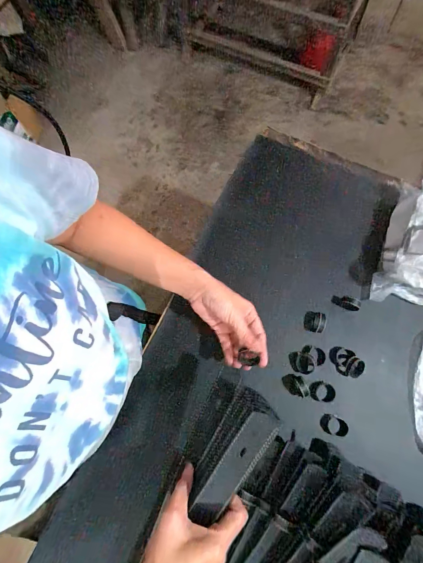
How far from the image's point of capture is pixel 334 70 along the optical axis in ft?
4.93

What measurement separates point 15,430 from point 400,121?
2.23 metres

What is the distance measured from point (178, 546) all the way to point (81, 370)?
0.21 meters

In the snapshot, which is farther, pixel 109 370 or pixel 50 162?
pixel 109 370

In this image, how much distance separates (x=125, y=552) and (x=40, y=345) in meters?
0.30

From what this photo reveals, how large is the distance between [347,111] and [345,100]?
0.216ft

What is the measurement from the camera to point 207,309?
432 millimetres

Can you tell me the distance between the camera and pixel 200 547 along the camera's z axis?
308 millimetres

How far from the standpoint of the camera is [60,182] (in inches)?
11.04

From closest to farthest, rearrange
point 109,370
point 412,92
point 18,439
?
point 18,439
point 109,370
point 412,92

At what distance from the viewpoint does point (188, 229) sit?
0.58 m

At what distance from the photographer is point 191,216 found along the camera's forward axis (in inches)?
22.59

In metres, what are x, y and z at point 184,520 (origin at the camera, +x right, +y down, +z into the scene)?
(-0.030, 0.260, 0.323)

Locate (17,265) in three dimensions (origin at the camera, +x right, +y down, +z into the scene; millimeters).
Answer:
(-146, -12, 224)

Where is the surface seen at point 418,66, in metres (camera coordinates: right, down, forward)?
(1.100, -1.146, 1.585)

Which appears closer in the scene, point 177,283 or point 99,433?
point 99,433

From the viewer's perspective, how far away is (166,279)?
1.329 feet

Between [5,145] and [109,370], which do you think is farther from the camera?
[109,370]

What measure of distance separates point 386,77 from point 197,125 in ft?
5.45

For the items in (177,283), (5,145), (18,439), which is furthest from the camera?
(177,283)

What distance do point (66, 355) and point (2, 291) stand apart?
0.08 metres

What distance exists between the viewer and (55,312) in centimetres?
24.7

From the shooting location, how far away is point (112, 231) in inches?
15.61
